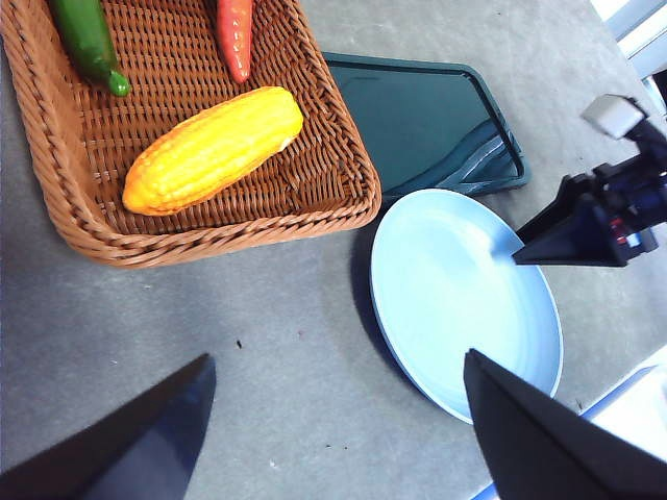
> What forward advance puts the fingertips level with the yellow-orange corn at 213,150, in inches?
~7.0 in
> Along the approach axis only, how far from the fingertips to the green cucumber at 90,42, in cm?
~20.8 cm
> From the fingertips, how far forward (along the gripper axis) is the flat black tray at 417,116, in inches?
~15.7 in
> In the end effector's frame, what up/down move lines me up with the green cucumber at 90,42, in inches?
3.5 in up
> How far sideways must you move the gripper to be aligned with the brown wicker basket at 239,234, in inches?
2.2 in left
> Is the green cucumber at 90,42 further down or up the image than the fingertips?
up
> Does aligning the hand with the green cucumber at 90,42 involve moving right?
no
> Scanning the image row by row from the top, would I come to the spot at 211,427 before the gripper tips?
no
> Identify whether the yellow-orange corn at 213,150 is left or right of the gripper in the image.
left
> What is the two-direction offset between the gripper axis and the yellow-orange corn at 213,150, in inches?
3.0 in left; 1.1 in up
